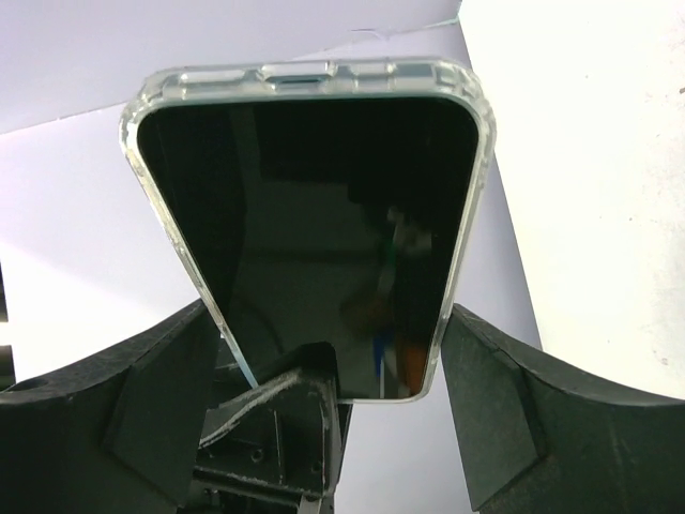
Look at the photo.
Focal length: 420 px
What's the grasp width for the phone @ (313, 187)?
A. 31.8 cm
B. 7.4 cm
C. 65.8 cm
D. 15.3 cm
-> B. 7.4 cm
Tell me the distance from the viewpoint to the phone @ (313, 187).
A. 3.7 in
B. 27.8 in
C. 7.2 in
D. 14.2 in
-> A. 3.7 in
